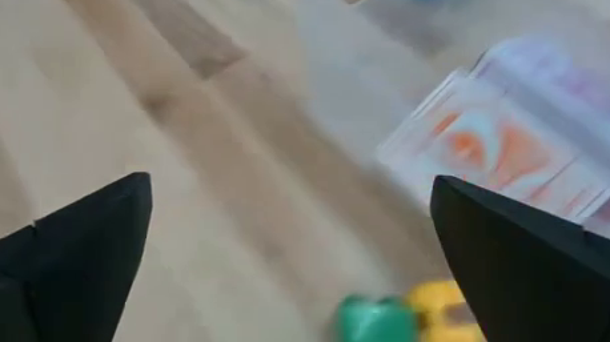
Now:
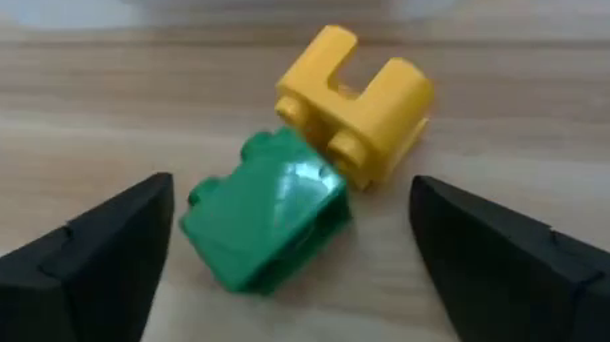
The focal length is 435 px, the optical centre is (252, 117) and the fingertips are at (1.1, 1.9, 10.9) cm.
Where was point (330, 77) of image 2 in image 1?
[443, 307]
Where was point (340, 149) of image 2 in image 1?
[421, 341]
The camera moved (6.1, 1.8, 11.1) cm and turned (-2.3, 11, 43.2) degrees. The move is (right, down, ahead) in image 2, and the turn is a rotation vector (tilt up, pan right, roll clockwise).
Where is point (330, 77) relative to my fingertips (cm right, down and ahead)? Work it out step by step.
In image 1: (443, 307)
Lens distortion: small
With the camera's turn undone = (443, 307) rotated by (2.3, -11, -43.2) degrees = (419, 137)
Disparity in x = 419 - 330 = 89 px
Pixels from centre = 419 - 252 = 167 px
Depth = (focal length * move right - pixels from centre * move ahead) / disparity = (435 * 6.1 - 167 * 11.1) / 89 = (2653.5 - 1853.7) / 89 = 799.8 / 89 = 9.0 cm
Right of the camera = (x - centre x) * depth / focal length = (330 - 252) * 9.0 / 435 = 1.6 cm
Down from the camera = (y - centre y) * depth / focal length = (77 - 117) * 9.0 / 435 = -0.8 cm
From the fingertips = (right, down, depth) - fingertips = (1.6, -0.8, 9.0) - (1.1, 1.9, 10.9) = (0.5, -2.7, -1.9) cm
Is that point where the fingertips would close? no
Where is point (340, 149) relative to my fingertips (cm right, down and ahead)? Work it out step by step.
In image 1: (421, 341)
Lens distortion: small
With the camera's turn undone = (421, 341) rotated by (2.3, -11, -43.2) degrees = (425, 173)
Disparity in x = 425 - 340 = 85 px
Pixels from centre = 425 - 252 = 173 px
Depth = (focal length * move right - pixels from centre * move ahead) / disparity = (435 * 6.1 - 173 * 11.1) / 85 = (2653.5 - 1920.3) / 85 = 733.2 / 85 = 8.6 cm
Right of the camera = (x - centre x) * depth / focal length = (340 - 252) * 8.6 / 435 = 1.7 cm
Down from the camera = (y - centre y) * depth / focal length = (149 - 117) * 8.6 / 435 = 0.6 cm
From the fingertips = (right, down, depth) - fingertips = (1.7, 0.6, 8.6) - (1.1, 1.9, 10.9) = (0.6, -1.3, -2.3) cm
Is that point where the fingertips would close? no
